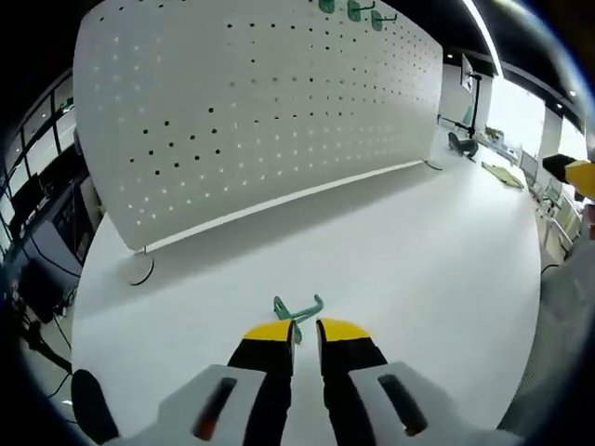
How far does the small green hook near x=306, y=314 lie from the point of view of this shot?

16.1 cm

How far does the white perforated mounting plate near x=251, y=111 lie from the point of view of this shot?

19.6 cm

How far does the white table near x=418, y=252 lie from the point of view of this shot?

21.4 cm

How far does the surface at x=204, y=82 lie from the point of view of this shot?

14.6 cm

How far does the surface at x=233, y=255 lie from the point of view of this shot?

21.7 cm

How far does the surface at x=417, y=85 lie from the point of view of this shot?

28.9 cm

